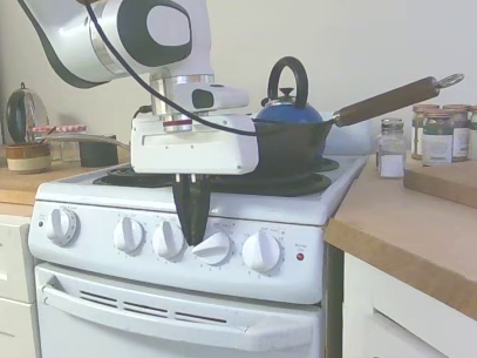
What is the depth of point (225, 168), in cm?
56.1
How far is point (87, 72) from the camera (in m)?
0.558
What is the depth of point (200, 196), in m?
0.608
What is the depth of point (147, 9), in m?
0.496
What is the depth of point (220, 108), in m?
0.542
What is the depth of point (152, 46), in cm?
50.2
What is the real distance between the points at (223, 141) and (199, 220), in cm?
11.9
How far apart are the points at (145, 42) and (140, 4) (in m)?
0.041
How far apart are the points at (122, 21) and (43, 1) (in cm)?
11.8
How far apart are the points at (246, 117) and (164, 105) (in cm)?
10.4
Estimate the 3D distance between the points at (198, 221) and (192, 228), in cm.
1.3
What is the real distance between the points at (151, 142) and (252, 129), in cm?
15.2
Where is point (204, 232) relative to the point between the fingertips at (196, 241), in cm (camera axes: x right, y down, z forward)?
1.1, -1.2, -0.4
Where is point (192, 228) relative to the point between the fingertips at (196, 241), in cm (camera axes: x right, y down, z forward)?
-0.5, -2.0, -1.3
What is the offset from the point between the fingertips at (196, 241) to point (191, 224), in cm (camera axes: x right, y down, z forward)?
-0.7, -2.4, -1.3
